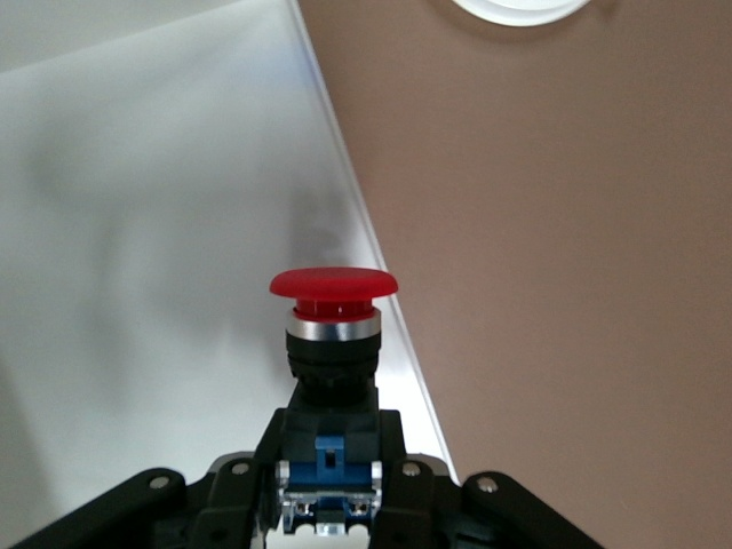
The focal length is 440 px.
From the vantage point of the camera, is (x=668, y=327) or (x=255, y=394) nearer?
(x=255, y=394)

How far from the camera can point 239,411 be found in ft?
0.721

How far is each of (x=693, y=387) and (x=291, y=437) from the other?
372 millimetres

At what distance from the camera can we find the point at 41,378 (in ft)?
0.683

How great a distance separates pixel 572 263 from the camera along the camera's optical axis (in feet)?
1.139

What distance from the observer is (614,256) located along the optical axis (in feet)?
1.144

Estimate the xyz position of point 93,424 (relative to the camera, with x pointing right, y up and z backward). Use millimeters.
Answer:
(-136, -73, -216)

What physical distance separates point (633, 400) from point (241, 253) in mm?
330

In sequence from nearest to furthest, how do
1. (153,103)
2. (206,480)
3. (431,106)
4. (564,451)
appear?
(206,480) < (153,103) < (431,106) < (564,451)

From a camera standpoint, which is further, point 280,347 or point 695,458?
point 695,458

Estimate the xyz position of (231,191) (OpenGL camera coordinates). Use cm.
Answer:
(-6.6, 4.1, -21.2)

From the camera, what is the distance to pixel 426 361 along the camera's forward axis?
34.6 centimetres

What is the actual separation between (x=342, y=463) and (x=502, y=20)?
13.30 inches

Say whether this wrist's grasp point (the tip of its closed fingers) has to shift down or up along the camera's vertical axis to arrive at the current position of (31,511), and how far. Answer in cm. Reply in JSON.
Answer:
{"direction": "down", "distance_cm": 5.3}

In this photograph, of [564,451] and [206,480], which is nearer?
[206,480]

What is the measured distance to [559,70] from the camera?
13.27 inches

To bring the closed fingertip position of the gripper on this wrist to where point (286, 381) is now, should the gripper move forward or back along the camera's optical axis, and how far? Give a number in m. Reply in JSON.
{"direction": "forward", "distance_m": 0.057}

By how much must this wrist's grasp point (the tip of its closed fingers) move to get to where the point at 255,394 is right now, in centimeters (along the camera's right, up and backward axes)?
(-4.6, 0.1, -5.6)

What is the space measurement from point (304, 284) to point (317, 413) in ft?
0.125

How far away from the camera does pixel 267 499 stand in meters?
0.120

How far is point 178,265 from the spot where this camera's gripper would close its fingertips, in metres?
0.115

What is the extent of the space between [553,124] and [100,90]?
301mm

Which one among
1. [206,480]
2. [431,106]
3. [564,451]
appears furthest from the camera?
[564,451]

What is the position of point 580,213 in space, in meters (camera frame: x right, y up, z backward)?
(0.166, 0.049, -0.345)

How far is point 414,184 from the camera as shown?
337 millimetres

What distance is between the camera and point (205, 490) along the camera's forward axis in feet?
0.377

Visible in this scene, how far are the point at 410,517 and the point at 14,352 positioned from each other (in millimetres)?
206
